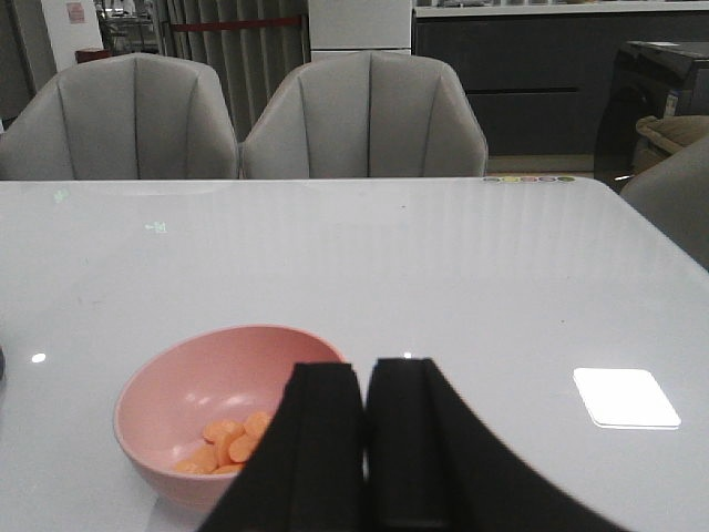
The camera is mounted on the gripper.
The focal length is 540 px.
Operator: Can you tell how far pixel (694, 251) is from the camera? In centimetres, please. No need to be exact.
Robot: 72 cm or so.
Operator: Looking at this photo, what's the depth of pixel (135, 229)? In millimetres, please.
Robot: Pixel (135, 229) sits about 712 mm away.
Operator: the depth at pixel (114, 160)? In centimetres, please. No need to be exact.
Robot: 121 cm, roughly.
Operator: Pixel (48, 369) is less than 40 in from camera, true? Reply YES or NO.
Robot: YES.
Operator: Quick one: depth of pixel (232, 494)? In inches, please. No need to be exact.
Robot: Approximately 3 in.
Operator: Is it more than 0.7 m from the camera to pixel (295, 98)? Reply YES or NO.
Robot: YES.
